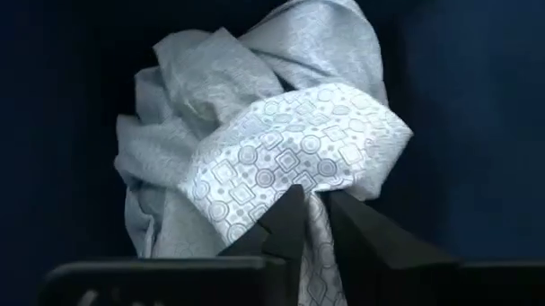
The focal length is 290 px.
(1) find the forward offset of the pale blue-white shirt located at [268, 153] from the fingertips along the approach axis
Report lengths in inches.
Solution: 0.2in
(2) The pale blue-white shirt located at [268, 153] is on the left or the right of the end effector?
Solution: Left
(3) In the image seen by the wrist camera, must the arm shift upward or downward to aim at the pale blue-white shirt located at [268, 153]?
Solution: Up
